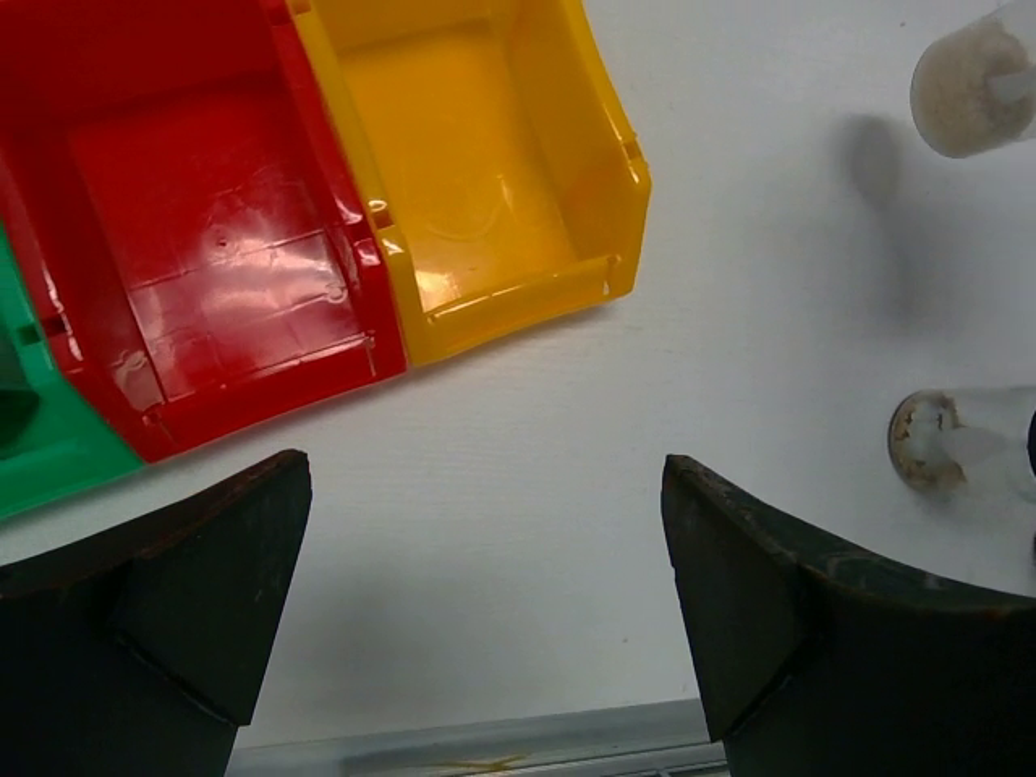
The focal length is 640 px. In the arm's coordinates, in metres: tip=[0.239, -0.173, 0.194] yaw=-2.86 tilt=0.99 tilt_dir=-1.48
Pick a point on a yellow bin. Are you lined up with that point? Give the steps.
Yellow bin: at (488, 138)
Where the gripper would land, going straight down: (401, 455)
Gap right in the picture ≈ 0.041 m
Gap up in the picture ≈ 0.168 m
Picture right, in the arm's axes = (cos(yaw), sin(yaw)) = (cos(-2.86), sin(-2.86)) = (-0.961, -0.278)
Picture up, in the arm's axes = (-sin(yaw), cos(yaw)) = (0.278, -0.961)
Move = gap right × picture right + gap up × picture up = 0.041 × (-0.961, -0.278) + 0.168 × (0.278, -0.961) = (0.007, -0.173) m
Target = tip + move = (0.239, -0.173) + (0.007, -0.173) = (0.246, -0.346) m
Length of the move = √(0.007² + (-0.173)²) = 0.173 m
Lined up (within 0.02 m)? 0.173 ≥ 0.02, so no
